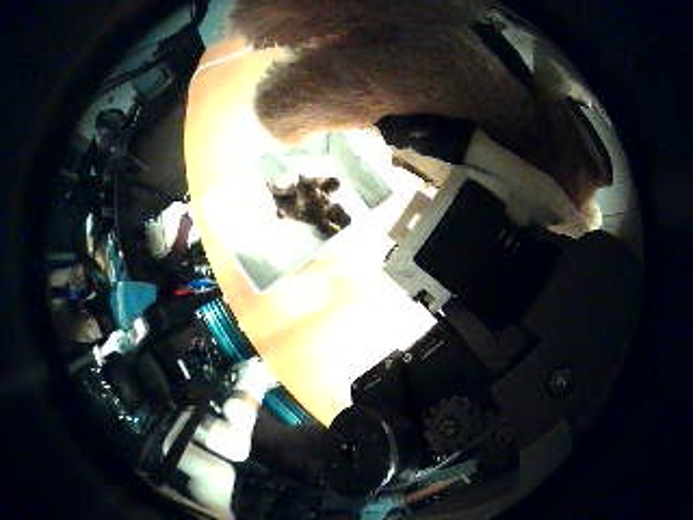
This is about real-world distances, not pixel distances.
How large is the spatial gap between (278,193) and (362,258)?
28.2 cm

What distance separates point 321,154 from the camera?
1.360 feet

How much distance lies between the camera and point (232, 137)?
418mm

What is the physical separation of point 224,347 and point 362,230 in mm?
632

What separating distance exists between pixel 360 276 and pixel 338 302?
0.321 ft

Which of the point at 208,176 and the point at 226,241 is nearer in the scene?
the point at 226,241

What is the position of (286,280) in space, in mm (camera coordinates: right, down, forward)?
(-158, 71, 440)

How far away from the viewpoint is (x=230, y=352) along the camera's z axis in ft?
1.465

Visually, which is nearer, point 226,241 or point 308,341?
point 226,241

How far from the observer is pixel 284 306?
438 mm

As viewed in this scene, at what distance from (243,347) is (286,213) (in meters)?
0.479

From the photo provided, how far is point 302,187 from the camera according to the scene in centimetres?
32.8

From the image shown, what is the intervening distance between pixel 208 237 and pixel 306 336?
0.432 m

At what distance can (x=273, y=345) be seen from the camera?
16.99 inches

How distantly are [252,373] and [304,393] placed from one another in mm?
187

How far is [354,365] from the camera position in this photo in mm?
460

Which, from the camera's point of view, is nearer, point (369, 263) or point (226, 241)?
point (226, 241)

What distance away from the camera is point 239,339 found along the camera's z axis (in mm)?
461

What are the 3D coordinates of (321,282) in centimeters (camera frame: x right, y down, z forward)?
(-6.1, 7.8, 45.1)

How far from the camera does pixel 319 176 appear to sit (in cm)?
30.7

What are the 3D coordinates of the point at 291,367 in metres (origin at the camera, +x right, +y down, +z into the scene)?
(-0.164, 0.355, 0.436)
